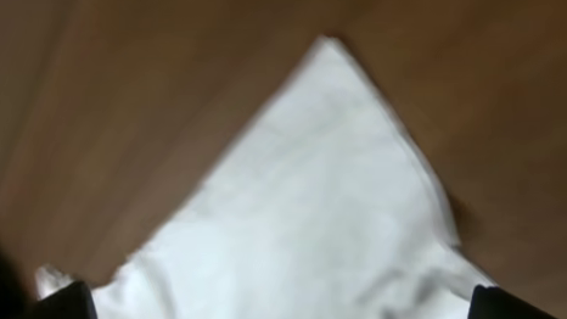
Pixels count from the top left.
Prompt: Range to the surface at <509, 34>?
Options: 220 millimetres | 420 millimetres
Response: 220 millimetres

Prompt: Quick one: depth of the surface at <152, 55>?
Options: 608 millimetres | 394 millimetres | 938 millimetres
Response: 394 millimetres

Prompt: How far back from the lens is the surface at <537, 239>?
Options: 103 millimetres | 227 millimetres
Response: 227 millimetres

